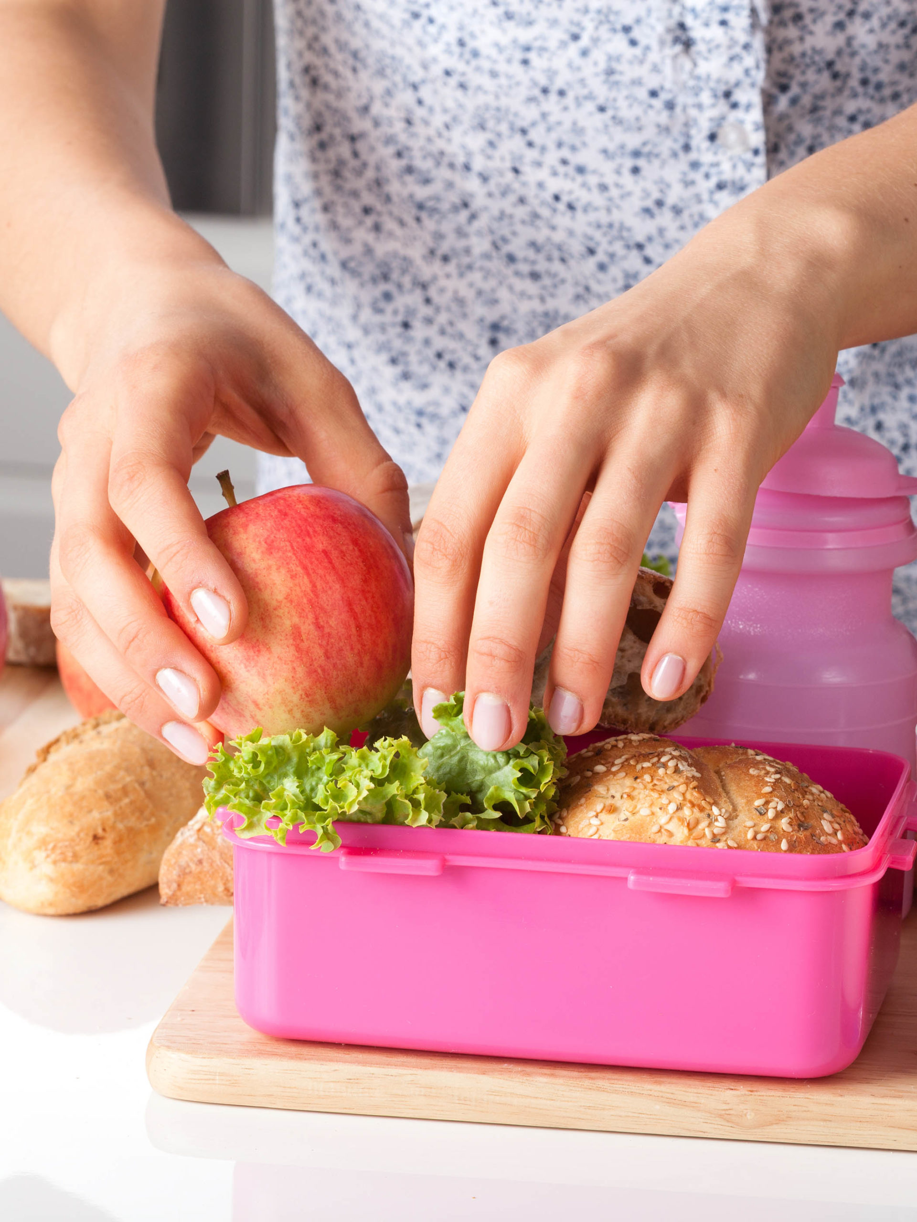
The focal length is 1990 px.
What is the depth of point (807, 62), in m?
0.86
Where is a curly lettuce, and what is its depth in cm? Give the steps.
Location: (388, 781)
Edges: (204, 786), (564, 774)
Size in the image = sqrt((564 - 204)^2 + (786 - 774)^2) = 360 px
True size: about 10.2 cm
Depth = focal length * true size / size in the image = 1990 * 10.2 / 360 = 56.4 cm
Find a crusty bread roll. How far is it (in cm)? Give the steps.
Location: (701, 798)
Edges: (561, 784), (855, 820)
Size in the image = sqrt((855 - 561)^2 + (820 - 784)^2) = 296 px
True size: about 8.5 cm
Depth = focal length * true size / size in the image = 1990 * 8.5 / 296 = 57.1 cm
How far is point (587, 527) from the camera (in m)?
0.56
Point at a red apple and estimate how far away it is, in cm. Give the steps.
Location: (308, 614)
Edges: (301, 729), (313, 484)
Size in the image = sqrt((313 - 301)^2 + (729 - 484)^2) = 245 px
True size: about 7.4 cm
Depth = focal length * true size / size in the image = 1990 * 7.4 / 245 = 60.1 cm
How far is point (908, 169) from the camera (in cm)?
66.9
